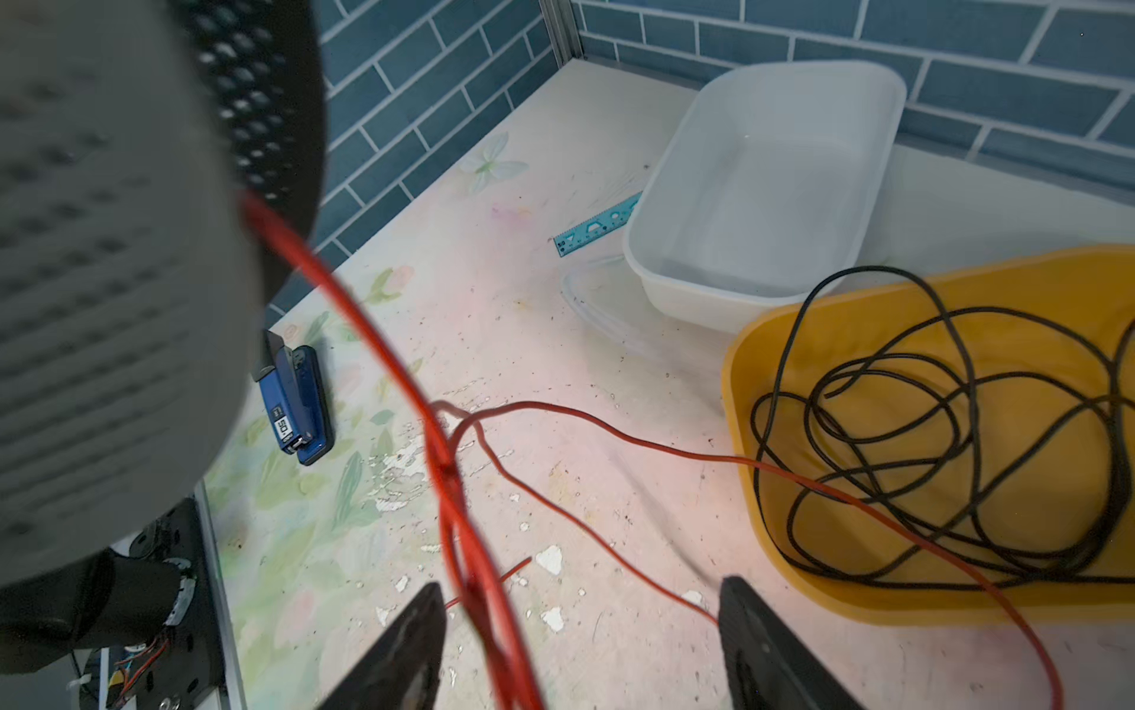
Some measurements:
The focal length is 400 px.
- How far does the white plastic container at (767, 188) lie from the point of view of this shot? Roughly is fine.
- about 38 centimeters
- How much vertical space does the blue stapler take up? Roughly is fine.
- about 5 centimeters
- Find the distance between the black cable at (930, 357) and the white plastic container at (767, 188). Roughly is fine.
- about 20 centimeters
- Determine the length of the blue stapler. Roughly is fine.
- about 14 centimeters
